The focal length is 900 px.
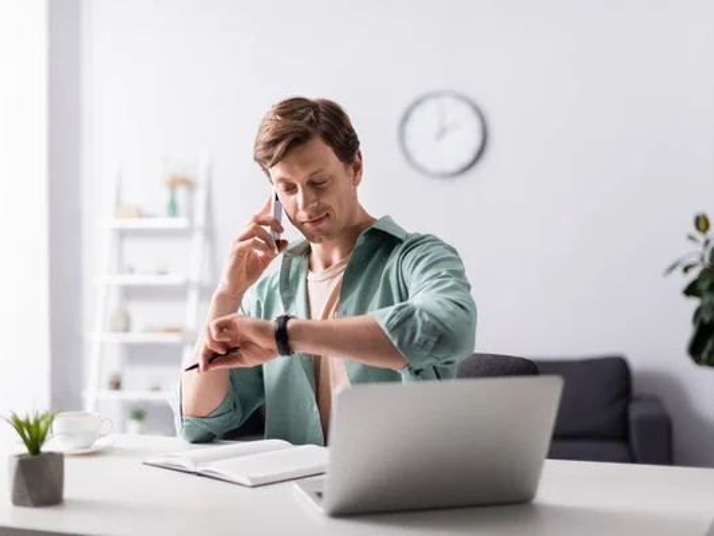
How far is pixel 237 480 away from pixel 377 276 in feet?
1.95

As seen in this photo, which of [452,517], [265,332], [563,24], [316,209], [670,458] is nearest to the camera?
[452,517]

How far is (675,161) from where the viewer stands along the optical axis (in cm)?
391

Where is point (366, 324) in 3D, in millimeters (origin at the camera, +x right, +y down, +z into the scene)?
(14, 84, 1329)

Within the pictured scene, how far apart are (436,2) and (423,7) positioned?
6cm

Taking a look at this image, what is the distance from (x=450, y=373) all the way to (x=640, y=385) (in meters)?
2.51

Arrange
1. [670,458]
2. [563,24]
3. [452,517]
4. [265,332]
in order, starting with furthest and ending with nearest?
[563,24] > [670,458] > [265,332] > [452,517]

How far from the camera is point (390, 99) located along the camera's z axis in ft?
14.0

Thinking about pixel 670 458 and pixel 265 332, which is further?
pixel 670 458

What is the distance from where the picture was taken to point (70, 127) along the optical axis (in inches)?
182

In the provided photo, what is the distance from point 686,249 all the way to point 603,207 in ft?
1.29

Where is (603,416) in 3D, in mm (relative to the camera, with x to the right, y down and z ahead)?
(1001, 601, 3680)

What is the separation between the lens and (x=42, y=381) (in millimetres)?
4439

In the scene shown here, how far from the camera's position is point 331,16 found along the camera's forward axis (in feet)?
14.3

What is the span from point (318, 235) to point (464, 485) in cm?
73

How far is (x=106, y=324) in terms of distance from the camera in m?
4.56

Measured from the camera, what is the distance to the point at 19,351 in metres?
4.42

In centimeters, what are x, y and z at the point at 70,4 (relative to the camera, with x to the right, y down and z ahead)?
(-148, -136, 464)

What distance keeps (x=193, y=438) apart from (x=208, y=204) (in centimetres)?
299

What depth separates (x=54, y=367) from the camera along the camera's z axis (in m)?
4.49

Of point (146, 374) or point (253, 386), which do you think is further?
point (146, 374)

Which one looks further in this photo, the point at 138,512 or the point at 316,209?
the point at 316,209

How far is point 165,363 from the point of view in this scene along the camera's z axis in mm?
4570
